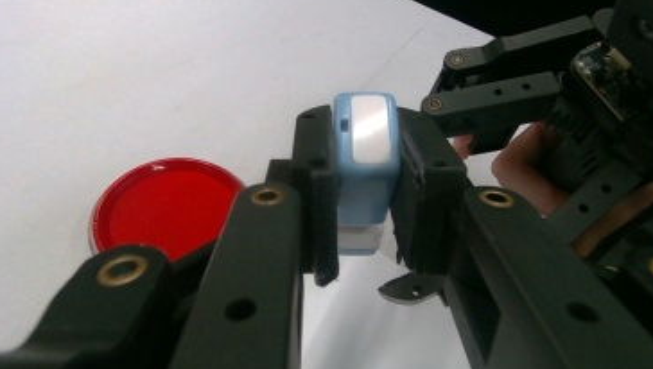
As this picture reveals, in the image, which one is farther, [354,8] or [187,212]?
[354,8]

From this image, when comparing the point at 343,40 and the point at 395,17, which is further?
the point at 395,17

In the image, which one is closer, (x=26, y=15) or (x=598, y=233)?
(x=598, y=233)

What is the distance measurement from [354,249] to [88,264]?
78 millimetres

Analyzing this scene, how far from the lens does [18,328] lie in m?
0.165

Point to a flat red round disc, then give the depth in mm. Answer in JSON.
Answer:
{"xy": [165, 206], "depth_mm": 201}

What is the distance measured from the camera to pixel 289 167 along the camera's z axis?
9.5 centimetres

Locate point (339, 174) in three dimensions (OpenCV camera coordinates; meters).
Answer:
(0.004, -0.003, 0.100)

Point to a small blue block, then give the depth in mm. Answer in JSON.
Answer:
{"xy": [365, 154], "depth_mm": 101}

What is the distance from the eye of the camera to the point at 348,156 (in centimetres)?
10.1

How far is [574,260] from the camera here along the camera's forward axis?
61mm

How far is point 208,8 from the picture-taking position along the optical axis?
352mm

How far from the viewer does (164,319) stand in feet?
0.205

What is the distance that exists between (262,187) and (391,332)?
0.144 m

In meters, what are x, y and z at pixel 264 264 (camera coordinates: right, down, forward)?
(-0.010, 0.013, 0.063)

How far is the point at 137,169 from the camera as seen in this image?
0.679 ft

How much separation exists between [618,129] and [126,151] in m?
0.242

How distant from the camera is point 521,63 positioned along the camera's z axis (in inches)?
5.96

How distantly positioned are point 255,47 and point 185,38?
2.21 inches
